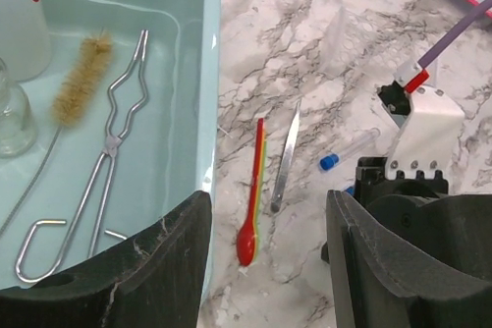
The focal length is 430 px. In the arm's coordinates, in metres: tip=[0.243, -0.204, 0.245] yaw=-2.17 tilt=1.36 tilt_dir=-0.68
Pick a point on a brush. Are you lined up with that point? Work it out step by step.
Brush: at (82, 78)
Going straight down, the gripper lands at: (183, 291)
Offset right in the picture ≈ -0.106 m
Offset up in the picture ≈ 0.167 m
Picture right, in the arm's axes = (cos(yaw), sin(yaw)) = (cos(-2.17), sin(-2.17)) = (-0.564, -0.826)
Picture up, in the arm's axes = (-sin(yaw), cos(yaw)) = (0.826, -0.564)
Move = offset right × picture right + offset up × picture up = -0.106 × (-0.564, -0.826) + 0.167 × (0.826, -0.564) = (0.198, -0.007) m
Target = tip + move = (0.243, -0.204) + (0.198, -0.007) = (0.441, -0.211) m
Distance to move = √(0.198² + (-0.007)²) = 0.198 m
Lined up (within 0.02 m)? 0.198 ≥ 0.02, so no
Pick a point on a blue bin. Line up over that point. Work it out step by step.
Blue bin: at (205, 24)
Going straight down, the gripper lands at: (183, 291)
Offset right in the picture ≈ -0.021 m (measured parallel to the ground, though from here the point appears right of the landing spot)
Offset up in the picture ≈ 0.144 m
Picture right, in the arm's axes = (cos(yaw), sin(yaw)) = (cos(-2.17), sin(-2.17)) = (-0.564, -0.826)
Picture up, in the arm's axes = (-sin(yaw), cos(yaw)) = (0.826, -0.564)
Move = offset right × picture right + offset up × picture up = -0.021 × (-0.564, -0.826) + 0.144 × (0.826, -0.564) = (0.131, -0.064) m
Target = tip + move = (0.243, -0.204) + (0.131, -0.064) = (0.374, -0.268) m
Distance to move = √(0.131² + (-0.064)²) = 0.146 m
Lined up already (within 0.02 m)? 0.146 ≥ 0.02, so no
